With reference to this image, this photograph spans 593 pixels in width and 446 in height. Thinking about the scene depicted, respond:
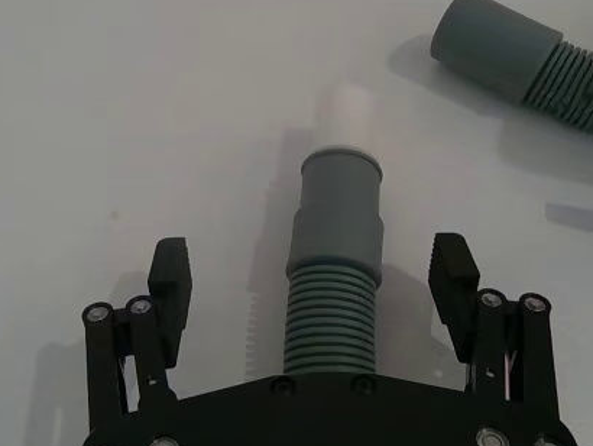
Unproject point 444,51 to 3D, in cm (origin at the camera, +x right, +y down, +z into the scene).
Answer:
(6.0, -7.0, 22.8)

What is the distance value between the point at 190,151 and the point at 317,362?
10.1 cm

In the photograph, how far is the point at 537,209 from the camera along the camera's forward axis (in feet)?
0.701

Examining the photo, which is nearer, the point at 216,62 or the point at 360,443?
the point at 360,443

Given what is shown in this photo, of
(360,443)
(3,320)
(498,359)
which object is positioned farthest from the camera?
(3,320)

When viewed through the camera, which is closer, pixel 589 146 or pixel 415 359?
pixel 415 359

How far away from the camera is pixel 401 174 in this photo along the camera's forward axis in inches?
8.38

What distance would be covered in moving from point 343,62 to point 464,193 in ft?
0.254

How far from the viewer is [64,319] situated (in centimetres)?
17.0

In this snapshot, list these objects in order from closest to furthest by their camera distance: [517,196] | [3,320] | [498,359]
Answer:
[498,359], [3,320], [517,196]

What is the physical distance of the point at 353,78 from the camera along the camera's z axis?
23.7 cm

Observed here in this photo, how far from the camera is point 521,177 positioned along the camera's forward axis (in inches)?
8.71

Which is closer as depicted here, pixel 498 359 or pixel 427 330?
pixel 498 359

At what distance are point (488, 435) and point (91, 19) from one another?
8.69 inches

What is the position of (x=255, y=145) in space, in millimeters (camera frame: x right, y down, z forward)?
(-15, -29, 212)

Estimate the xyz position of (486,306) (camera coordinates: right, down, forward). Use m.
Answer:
(0.047, 0.020, 0.142)

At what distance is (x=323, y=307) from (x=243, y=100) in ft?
0.355

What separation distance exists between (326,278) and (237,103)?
10.0cm

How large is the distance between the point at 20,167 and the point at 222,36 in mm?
99

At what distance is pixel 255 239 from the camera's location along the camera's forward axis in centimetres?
19.3

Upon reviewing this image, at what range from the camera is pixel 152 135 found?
209 millimetres

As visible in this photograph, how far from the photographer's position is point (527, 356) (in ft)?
0.419

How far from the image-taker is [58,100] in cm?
21.3
